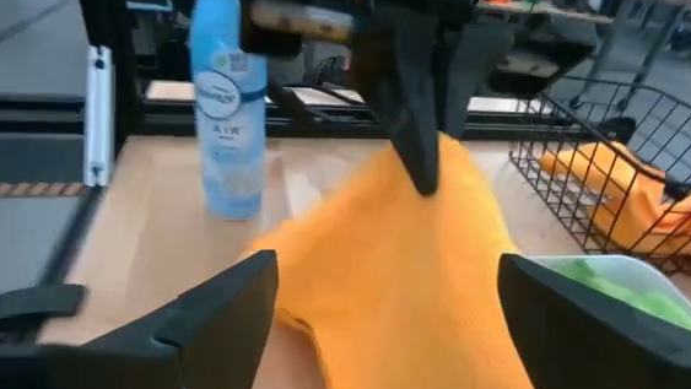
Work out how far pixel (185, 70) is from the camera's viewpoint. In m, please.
2.439 m
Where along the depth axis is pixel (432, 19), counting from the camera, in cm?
17.5 cm
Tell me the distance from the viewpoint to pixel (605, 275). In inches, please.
11.1 in
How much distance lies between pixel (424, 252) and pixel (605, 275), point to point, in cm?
19.6 cm
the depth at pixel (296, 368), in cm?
27.3 cm
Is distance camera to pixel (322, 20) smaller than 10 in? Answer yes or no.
yes
